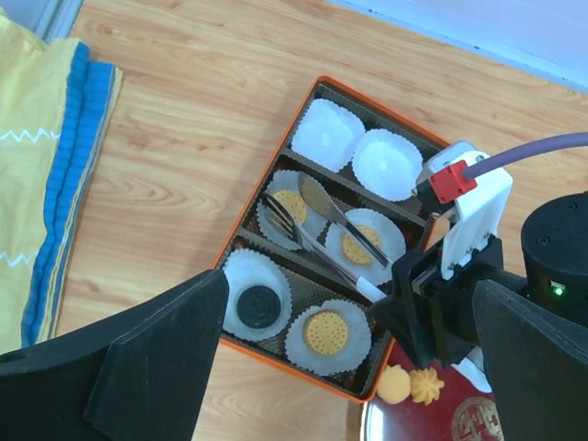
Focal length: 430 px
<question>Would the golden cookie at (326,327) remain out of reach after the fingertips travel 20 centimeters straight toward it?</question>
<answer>Yes.</answer>
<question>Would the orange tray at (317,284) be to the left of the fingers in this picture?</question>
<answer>Yes.</answer>
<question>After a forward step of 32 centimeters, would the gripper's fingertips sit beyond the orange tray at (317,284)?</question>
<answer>Yes.</answer>
